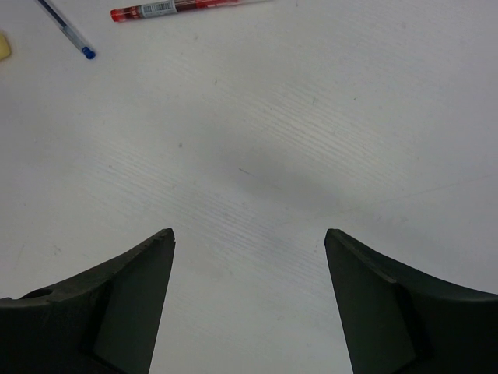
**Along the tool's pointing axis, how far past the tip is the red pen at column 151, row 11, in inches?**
Roughly 8.1 in ahead of the tips.

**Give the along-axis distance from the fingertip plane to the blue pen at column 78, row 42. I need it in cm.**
Estimated 20.1 cm.

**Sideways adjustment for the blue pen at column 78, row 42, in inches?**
6.0 in to the left.

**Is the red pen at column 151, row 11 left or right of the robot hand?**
Left.

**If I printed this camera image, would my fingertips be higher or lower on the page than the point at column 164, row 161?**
In the camera image, the fingertips appear lower than the point at column 164, row 161.

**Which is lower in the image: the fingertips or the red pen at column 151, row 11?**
In the image, the fingertips appear lower than the red pen at column 151, row 11.

